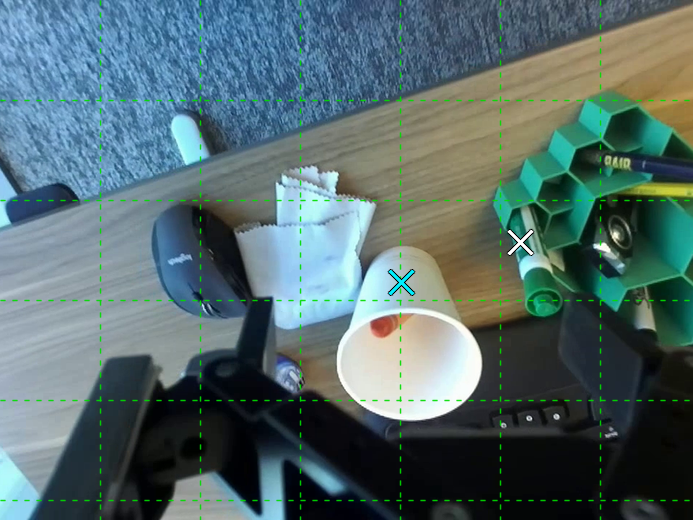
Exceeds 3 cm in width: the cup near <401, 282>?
yes
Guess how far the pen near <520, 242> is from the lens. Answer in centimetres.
32.5 cm
